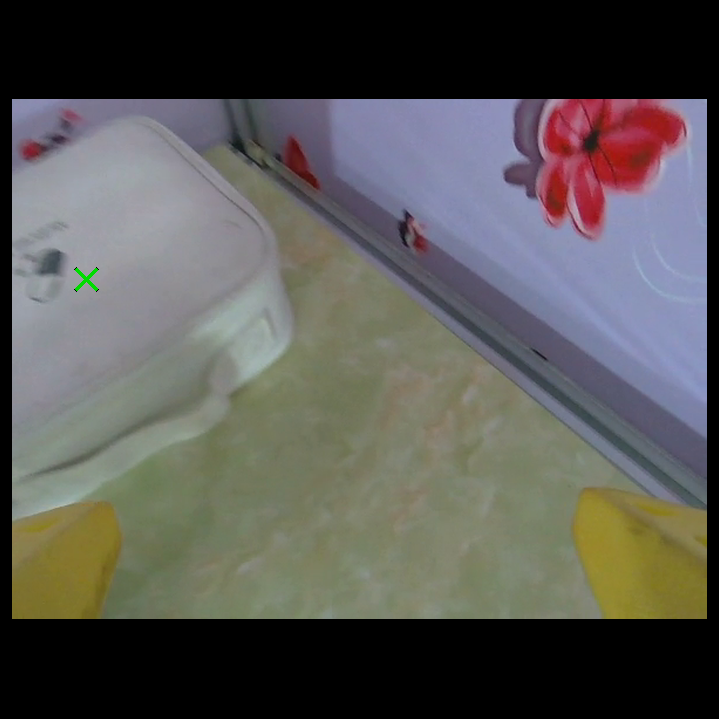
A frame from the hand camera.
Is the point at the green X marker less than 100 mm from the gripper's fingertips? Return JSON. {"result": false}
